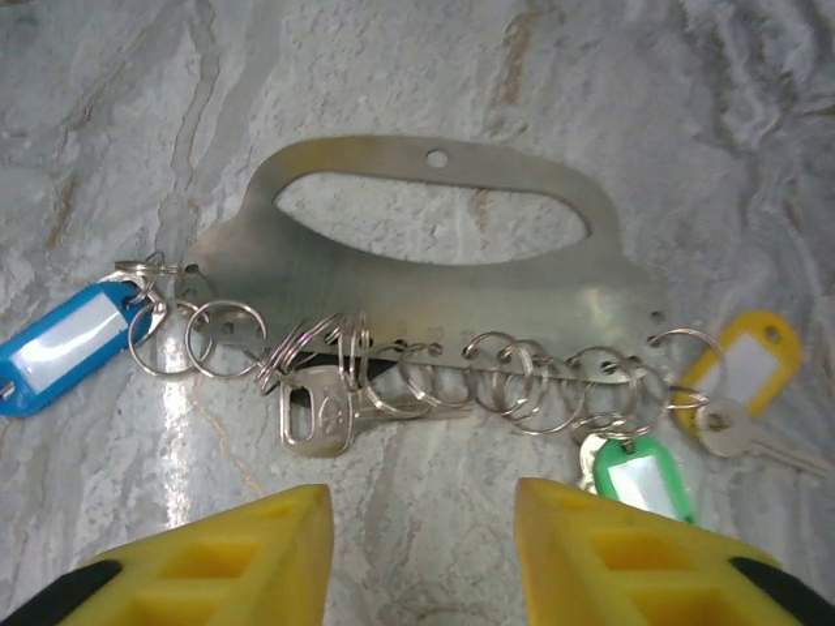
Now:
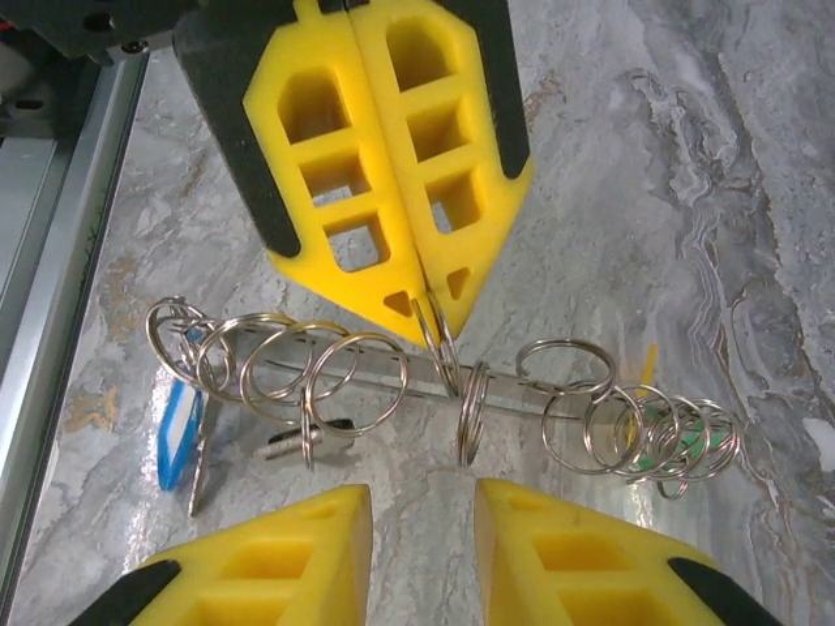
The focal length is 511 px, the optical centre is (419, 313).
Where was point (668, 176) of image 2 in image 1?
[719, 110]
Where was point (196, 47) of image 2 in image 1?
moved
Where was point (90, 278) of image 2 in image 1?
out of view
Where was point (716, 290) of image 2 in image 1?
[805, 273]
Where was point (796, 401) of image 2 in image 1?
out of view
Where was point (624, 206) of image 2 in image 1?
[661, 165]
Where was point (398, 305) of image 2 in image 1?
moved
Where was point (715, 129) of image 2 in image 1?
[780, 27]
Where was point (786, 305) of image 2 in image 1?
out of view
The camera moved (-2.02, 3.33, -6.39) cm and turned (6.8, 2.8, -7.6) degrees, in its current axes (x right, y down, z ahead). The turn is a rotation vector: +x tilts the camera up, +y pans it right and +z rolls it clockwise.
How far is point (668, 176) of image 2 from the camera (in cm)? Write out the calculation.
In image 1: (719, 110)
Lens distortion: small
Corrected for the turn = (719, 110) rotated by (-6.8, -2.8, 7.6) degrees = (696, 218)
Shift in y = 218 - 176 = 42 px
Pixels from centre = 218 - 313 = -95 px
Depth = (focal length * move down - pixels from centre * move ahead) / shift = (511 * 3.33 - (-95) * (-6.39)) / 42 = (1701.63 - 607.05) / 42 = 1094.58 / 42 = 26.1 cm
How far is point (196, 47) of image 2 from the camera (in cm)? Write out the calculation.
In image 1: it moved, so can't triangulate
Depth by eye ~ 7.4 cm
